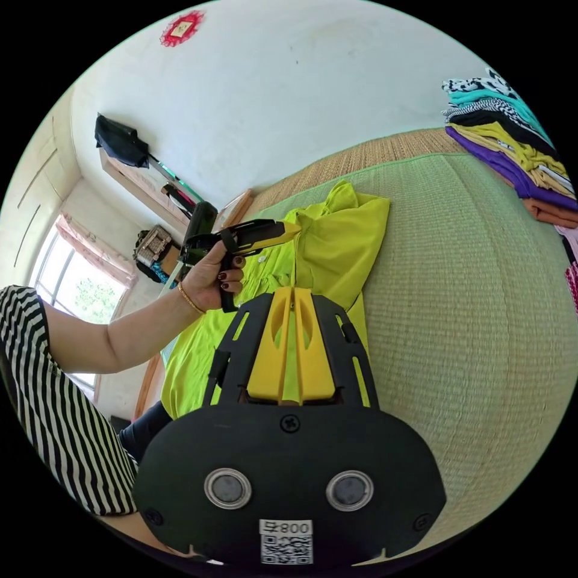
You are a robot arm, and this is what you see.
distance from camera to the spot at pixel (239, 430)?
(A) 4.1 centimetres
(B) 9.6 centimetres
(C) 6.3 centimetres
(A) 4.1 centimetres
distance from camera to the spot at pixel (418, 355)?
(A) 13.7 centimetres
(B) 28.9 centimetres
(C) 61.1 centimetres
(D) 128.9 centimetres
(A) 13.7 centimetres
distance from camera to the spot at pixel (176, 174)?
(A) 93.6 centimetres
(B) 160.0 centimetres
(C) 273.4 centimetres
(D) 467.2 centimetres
(A) 93.6 centimetres
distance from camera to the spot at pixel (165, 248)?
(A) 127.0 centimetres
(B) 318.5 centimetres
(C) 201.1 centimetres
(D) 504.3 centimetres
(C) 201.1 centimetres
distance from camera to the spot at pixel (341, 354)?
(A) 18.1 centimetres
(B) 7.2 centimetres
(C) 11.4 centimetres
(B) 7.2 centimetres
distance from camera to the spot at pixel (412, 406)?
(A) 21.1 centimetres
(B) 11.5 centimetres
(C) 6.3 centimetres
(B) 11.5 centimetres
